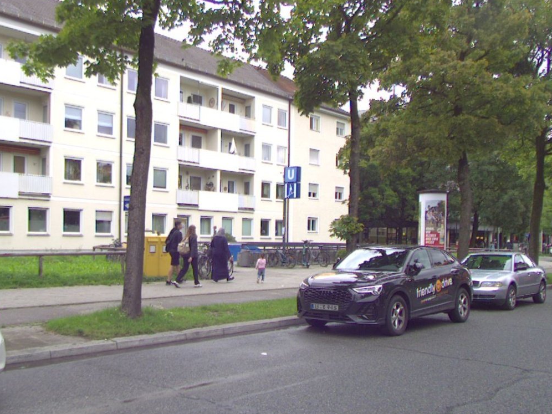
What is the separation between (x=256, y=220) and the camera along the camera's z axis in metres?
43.5

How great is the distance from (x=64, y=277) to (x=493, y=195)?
202 feet

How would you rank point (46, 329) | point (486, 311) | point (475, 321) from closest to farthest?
point (46, 329) < point (475, 321) < point (486, 311)

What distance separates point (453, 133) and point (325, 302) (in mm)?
12769

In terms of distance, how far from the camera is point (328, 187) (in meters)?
51.4

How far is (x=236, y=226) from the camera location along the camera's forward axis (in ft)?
137

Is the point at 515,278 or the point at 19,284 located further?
the point at 515,278

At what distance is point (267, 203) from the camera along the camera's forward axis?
44507mm

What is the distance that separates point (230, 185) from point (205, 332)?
36328mm

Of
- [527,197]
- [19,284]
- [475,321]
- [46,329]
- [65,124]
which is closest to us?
[46,329]

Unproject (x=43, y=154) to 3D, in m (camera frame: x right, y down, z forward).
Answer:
(-13.32, -2.94, 30.20)

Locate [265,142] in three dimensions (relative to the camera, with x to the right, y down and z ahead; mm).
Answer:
(-992, -4913, 44523)

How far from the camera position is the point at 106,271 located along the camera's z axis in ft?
50.3

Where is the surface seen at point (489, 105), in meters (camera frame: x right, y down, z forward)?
(7.35, -3.39, 21.08)

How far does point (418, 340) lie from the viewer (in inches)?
363

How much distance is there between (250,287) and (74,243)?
61.8 ft

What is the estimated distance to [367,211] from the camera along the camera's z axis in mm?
60242

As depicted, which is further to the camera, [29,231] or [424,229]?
[424,229]

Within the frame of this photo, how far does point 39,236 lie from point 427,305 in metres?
24.2

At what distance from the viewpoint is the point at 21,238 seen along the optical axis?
92.0 ft

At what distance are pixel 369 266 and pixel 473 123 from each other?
28.9 ft

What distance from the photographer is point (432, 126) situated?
18164 millimetres

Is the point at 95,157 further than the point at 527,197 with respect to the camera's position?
No
